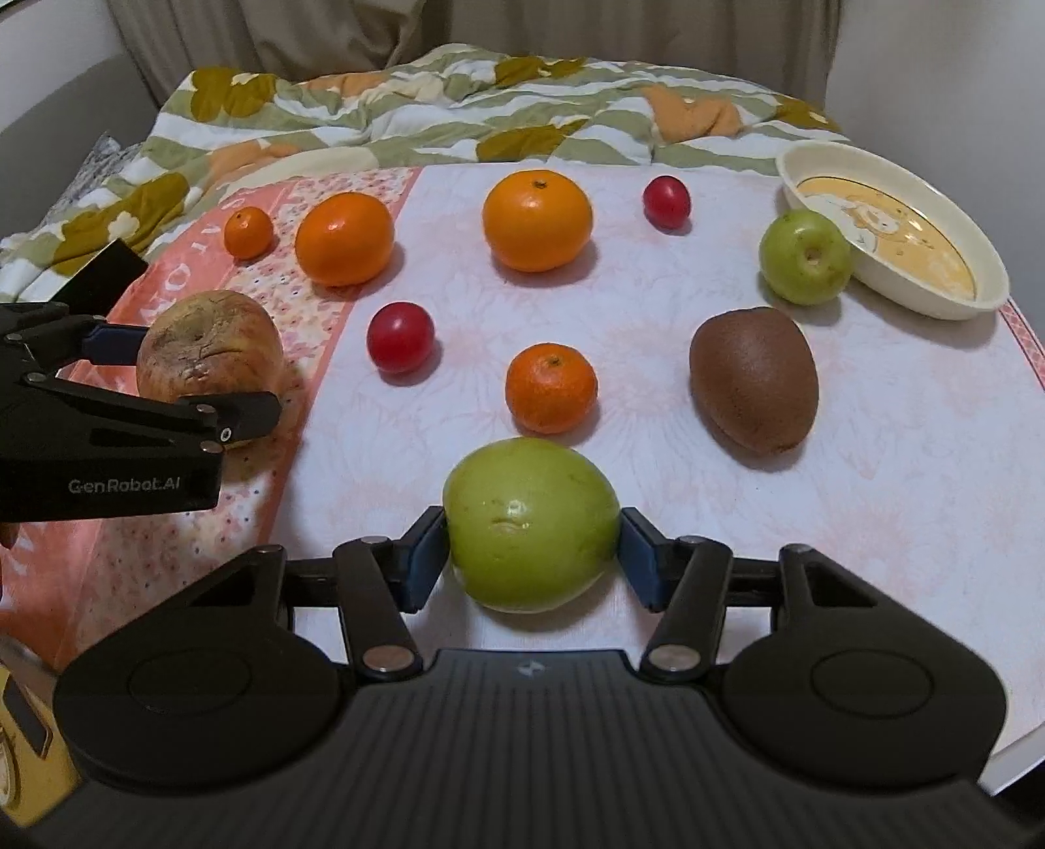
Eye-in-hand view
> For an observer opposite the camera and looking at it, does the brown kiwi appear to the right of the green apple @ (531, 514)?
No
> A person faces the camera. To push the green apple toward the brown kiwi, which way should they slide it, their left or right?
Left
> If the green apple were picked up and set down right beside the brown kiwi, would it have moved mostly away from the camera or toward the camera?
Away from the camera
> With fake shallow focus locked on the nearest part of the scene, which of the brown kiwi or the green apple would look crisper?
The green apple
